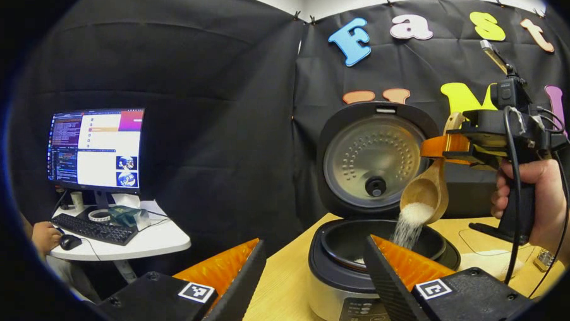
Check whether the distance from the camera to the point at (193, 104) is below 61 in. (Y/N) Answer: Y
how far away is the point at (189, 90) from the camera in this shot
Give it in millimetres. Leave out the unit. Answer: 723
